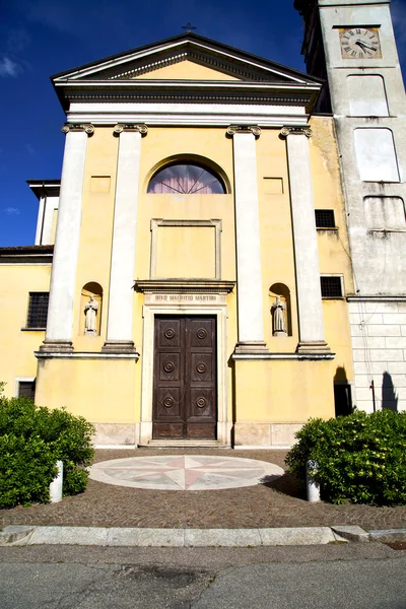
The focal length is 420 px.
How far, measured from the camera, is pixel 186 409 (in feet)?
40.9

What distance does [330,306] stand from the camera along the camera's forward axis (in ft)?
46.9

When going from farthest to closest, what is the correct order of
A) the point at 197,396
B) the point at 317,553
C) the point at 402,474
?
the point at 197,396
the point at 402,474
the point at 317,553

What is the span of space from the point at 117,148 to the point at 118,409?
8649mm

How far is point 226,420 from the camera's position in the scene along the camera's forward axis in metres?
12.3

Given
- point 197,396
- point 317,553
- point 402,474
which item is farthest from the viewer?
point 197,396

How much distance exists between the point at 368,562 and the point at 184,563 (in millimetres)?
1740

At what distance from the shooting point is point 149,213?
544 inches

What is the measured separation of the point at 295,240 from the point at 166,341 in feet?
17.2

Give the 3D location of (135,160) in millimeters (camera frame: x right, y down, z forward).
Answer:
(-2253, -4794, 14109)

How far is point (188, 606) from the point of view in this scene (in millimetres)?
3189

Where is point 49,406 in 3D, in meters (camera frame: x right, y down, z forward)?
(-4.39, 2.91, 12.07)

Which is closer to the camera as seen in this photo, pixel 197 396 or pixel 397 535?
pixel 397 535

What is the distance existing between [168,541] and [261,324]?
28.9 feet

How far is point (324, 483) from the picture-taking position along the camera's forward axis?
19.4 ft

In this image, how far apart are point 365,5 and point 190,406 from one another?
62.0ft

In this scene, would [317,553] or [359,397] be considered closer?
[317,553]

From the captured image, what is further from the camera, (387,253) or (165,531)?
(387,253)

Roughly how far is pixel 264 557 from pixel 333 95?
57.6 feet

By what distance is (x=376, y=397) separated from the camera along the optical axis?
13727 millimetres

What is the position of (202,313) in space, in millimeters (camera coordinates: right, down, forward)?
(-16, 265, 12992)

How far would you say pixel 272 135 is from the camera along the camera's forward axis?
14.7 meters

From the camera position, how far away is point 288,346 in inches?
503
